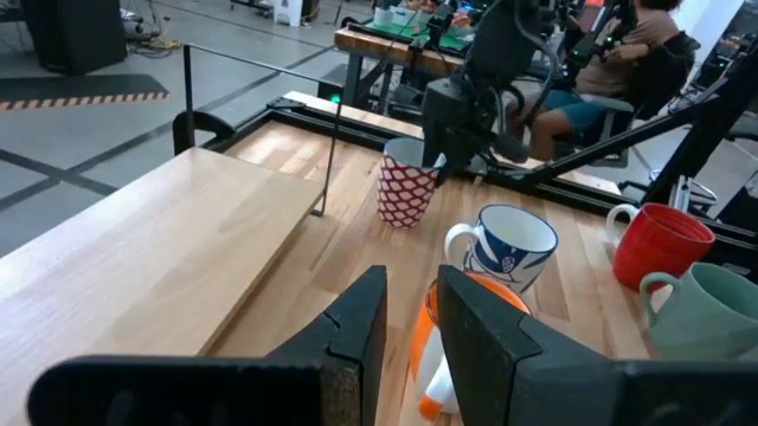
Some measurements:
**What's the distance between the gripper's fingertips and the orange mug at (445, 404)? (Unit: metres) No need to be exact. Return JSON.**
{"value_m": 0.19}

**How far is the pale green mug at (704, 323) displaced sideways from the gripper fingers? (Unit: metres) No need to be exact. Return JSON. Count left as positive.**
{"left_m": -0.33}

**Compute the depth of the pale green mug at (704, 323) in camera coordinates. (Unit: metres) No need to be exact. Return JSON.**
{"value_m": 0.40}

